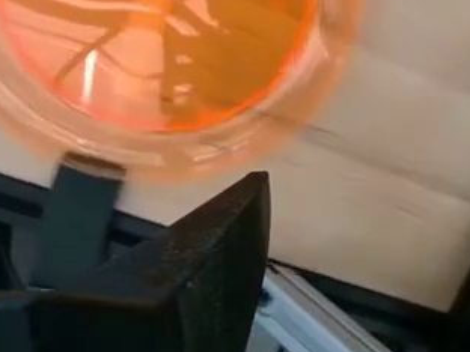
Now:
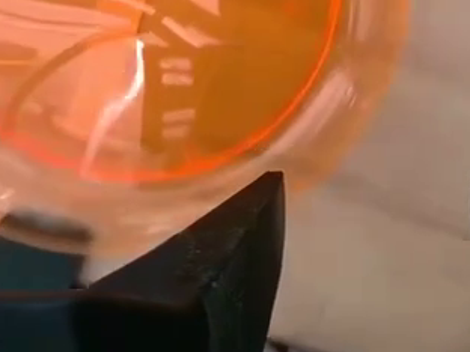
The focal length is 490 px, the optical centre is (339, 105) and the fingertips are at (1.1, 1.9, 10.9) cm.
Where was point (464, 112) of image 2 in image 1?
[409, 83]
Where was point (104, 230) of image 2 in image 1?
[138, 163]
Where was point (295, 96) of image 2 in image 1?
[276, 70]
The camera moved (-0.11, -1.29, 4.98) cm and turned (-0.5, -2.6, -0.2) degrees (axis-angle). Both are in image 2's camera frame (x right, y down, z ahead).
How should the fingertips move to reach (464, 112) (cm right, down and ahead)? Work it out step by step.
Same point in image 1: (409, 83)
Lens distortion: small
With the camera's turn undone = (409, 83) rotated by (0.5, 2.6, 0.2) degrees = (432, 79)
Shift in y = 79 - 112 = -33 px
Pixels from centre = 79 - 105 = -26 px
Depth = (focal length * move down - pixels from centre * move ahead) / shift = (490 * (-1.29) - (-26) * 4.98) / (-33) = (-632.1 - (-129.48)) / (-33) = -502.62 / (-33) = 15.2 cm
Right of the camera = (x - centre x) * depth / focal length = (464 - 339) * 15.2 / 490 = 3.9 cm
Down from the camera = (y - centre y) * depth / focal length = (112 - 105) * 15.2 / 490 = 0.2 cm
From the fingertips = (right, down, depth) - fingertips = (3.9, 0.2, 15.2) - (1.1, 1.9, 10.9) = (2.8, -1.7, 4.3) cm
Between the fingers? no
